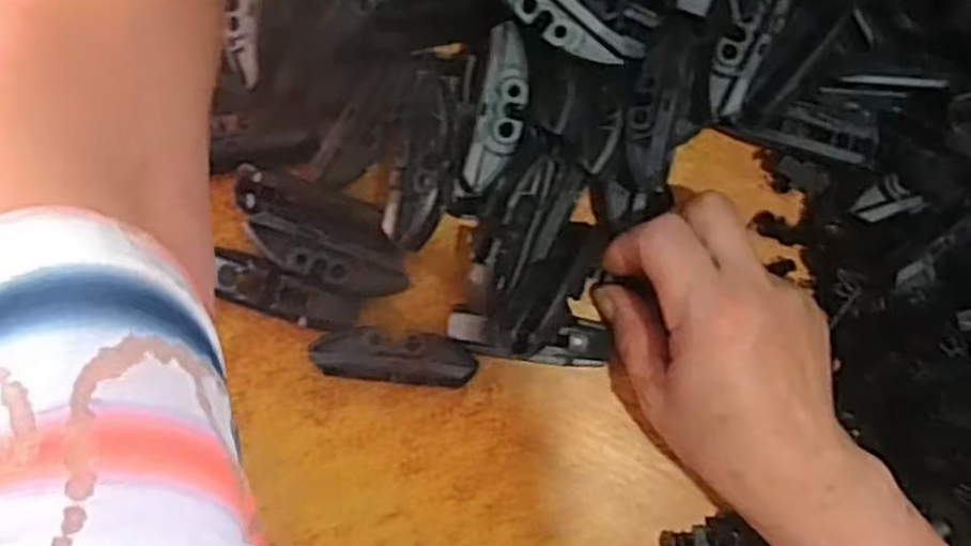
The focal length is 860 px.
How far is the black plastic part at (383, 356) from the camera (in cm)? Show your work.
Endpoints: (309, 347), (478, 365)
Physical size ≈ 7.4 cm
Apparent size = √((478 - 309)² + (365 - 347)²) = 170 px
Distance from the camera = focal length · physical size / apparent size = 860 · 7.4 / 170 = 37.4 cm
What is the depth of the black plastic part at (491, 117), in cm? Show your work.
Endpoints: (514, 23), (479, 192)
Physical size ≈ 7.2 cm
Apparent size = √((514 - 479)² + (192 - 23)²) = 173 px
Distance from the camera = focal length · physical size / apparent size = 860 · 7.2 / 173 = 35.8 cm
